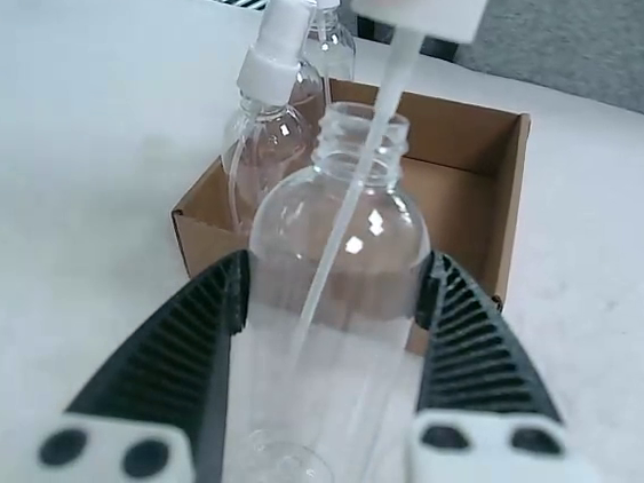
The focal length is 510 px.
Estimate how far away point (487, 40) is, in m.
0.425
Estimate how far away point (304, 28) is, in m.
0.190
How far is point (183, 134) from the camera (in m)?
0.416
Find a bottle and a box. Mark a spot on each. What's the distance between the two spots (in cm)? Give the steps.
Bottle: pixel (302, 377), depth ≈ 13.6 cm
Box: pixel (464, 159), depth ≈ 34.5 cm
Gap in the image plane ≈ 12.7 cm
Depth gap = 34.5 − 13.6 = 20.9 cm
Total distance = √(gap in the image plane² + depth gap²) = √(12.7² + 20.9²) = 24.5 cm
